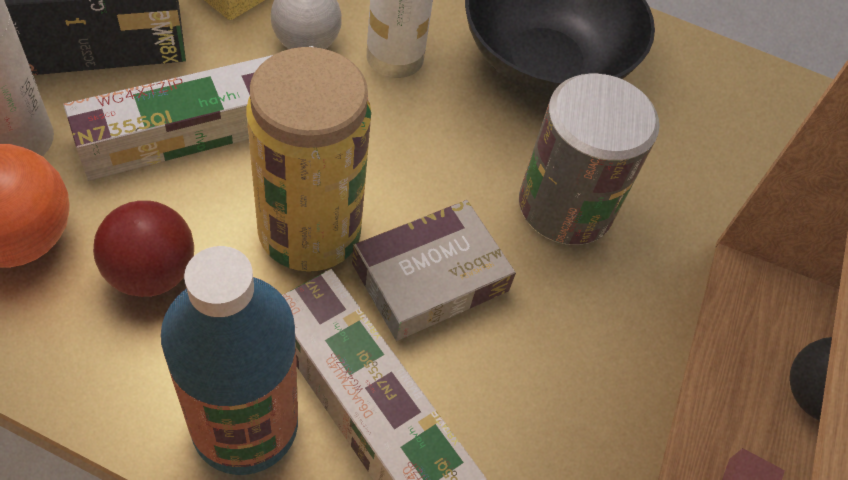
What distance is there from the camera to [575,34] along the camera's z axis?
0.763 meters

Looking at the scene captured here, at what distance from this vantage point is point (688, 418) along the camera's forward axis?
577mm

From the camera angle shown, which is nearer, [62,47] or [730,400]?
[730,400]

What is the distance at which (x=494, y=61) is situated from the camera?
2.237 feet

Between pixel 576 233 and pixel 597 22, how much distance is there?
227mm

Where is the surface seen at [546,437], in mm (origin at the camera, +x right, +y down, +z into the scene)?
(79, 127, 566)

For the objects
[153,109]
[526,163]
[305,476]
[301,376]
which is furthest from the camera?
[526,163]

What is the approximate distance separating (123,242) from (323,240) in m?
0.124

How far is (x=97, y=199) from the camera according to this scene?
0.626 meters

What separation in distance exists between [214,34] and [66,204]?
21.7 centimetres

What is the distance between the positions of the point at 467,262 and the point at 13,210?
11.41 inches

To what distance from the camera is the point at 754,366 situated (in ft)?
1.979

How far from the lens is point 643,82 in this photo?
74.7cm

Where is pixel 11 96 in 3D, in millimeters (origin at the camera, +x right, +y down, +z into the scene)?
(-273, -95, 581)

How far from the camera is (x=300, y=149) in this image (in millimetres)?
499

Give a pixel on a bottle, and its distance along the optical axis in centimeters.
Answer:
(233, 363), 41.7 centimeters

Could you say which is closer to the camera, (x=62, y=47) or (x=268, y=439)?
(x=268, y=439)

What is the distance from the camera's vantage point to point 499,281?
0.597 meters

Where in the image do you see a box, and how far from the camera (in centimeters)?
(162, 119), 62.0 centimeters
